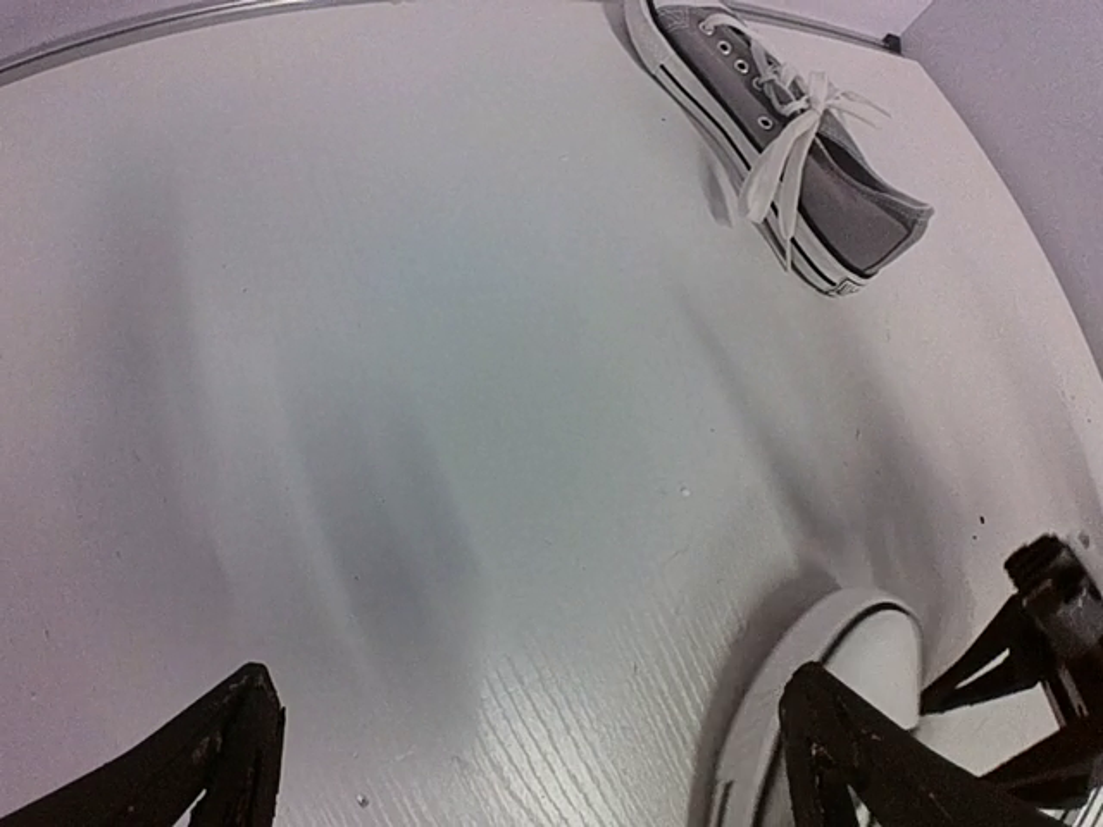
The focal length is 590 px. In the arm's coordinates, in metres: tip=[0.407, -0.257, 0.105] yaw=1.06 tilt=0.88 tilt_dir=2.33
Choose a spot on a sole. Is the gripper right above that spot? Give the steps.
Sole: pixel (821, 271)
Spot straight below the gripper: (438, 664)
Offset right in the picture ≈ 0.190 m
Offset up in the picture ≈ 0.185 m
Picture right, in the arm's axes = (cos(yaw), sin(yaw)) = (cos(1.06), sin(1.06)) = (0.489, 0.872)
Picture up, in the arm's axes = (-sin(yaw), cos(yaw)) = (-0.872, 0.489)
Move = offset right · picture right + offset up · picture up = 0.190 · (0.489, 0.872) + 0.185 · (-0.872, 0.489) = (-0.068, 0.256) m
New position = tip + move = (0.407, -0.257) + (-0.068, 0.256) = (0.339, -0.001) m
Distance to move = √((-0.068)² + 0.256²) = 0.265 m
Lined up (within 0.02 m)? 0.265 ≥ 0.02, so no
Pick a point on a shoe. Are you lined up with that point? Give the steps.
Shoe: pixel (824, 211)
Spot straight below the gripper: (438, 664)
Offset right in the picture ≈ 0.178 m
Offset up in the picture ≈ 0.206 m
Picture right, in the arm's axes = (cos(yaw), sin(yaw)) = (cos(1.06), sin(1.06)) = (0.489, 0.872)
Picture up, in the arm's axes = (-sin(yaw), cos(yaw)) = (-0.872, 0.489)
Move = offset right · picture right + offset up · picture up = 0.178 · (0.489, 0.872) + 0.206 · (-0.872, 0.489) = (-0.093, 0.256) m
New position = tip + move = (0.407, -0.257) + (-0.093, 0.256) = (0.314, -0.001) m
Distance to move = √((-0.093)² + 0.256²) = 0.272 m
Lined up (within 0.02 m)? 0.272 ≥ 0.02, so no
